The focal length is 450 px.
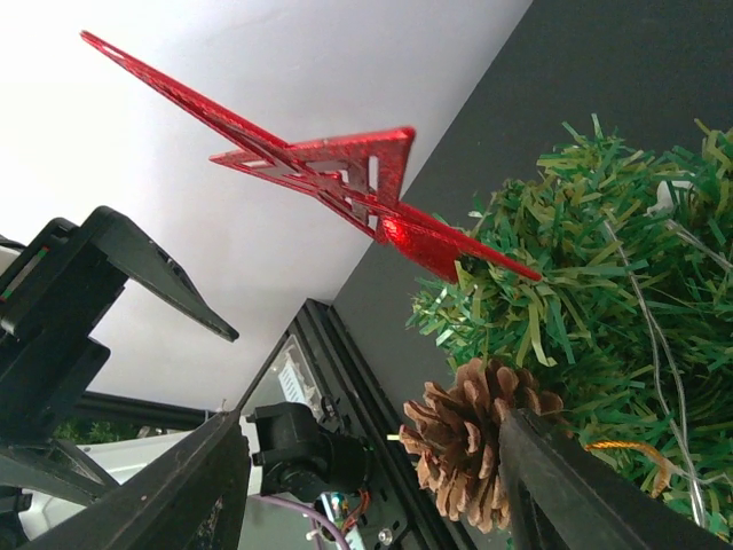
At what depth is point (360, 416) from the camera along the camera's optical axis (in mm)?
561

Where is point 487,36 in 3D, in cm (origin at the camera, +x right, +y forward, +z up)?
(18.0, 63.9, 34.6)

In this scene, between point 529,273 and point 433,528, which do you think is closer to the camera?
point 529,273

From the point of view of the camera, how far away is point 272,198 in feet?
2.146

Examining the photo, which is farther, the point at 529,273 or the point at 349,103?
the point at 349,103

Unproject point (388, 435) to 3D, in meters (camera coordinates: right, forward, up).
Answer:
(0.029, 0.488, -0.174)

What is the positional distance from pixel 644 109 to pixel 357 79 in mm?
350

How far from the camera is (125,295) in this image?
2.097 ft

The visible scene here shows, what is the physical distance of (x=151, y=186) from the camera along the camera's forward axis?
1.914 ft

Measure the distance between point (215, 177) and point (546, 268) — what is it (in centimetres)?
56.4

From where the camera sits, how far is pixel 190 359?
747 mm

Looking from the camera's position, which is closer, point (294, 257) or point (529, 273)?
point (529, 273)

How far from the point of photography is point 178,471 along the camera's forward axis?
0.066m

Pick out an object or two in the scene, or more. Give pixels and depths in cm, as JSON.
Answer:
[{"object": "star", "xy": [344, 183], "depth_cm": 9.1}, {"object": "pine cone", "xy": [470, 441], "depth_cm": 10.7}]

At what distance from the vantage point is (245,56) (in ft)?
1.794

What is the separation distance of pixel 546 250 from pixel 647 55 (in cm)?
43.9

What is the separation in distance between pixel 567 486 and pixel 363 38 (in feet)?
2.049

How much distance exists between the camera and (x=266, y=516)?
65.5 centimetres
